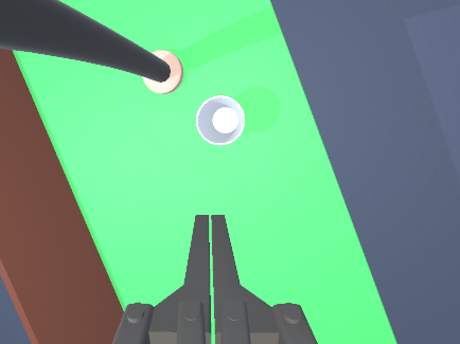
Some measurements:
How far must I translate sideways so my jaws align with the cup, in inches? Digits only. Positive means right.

1.2

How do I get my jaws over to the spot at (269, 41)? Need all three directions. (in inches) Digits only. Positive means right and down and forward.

4.7, -5.5, 15.1

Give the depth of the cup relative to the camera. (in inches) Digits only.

18.4

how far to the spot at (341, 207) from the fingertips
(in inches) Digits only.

17.3

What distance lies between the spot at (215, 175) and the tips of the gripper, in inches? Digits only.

15.1

